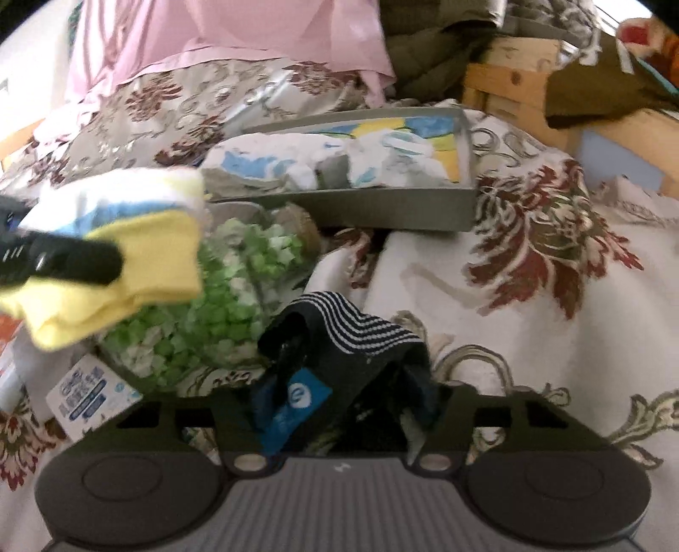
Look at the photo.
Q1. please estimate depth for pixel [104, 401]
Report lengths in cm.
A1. 13.5 cm

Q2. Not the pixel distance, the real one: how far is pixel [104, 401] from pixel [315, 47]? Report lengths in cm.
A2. 96.9 cm

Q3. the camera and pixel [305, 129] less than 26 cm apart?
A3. no

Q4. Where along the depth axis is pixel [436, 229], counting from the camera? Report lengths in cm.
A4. 21.9 cm

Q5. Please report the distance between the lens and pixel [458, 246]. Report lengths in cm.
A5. 21.5 cm

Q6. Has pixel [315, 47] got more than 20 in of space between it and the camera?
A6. yes

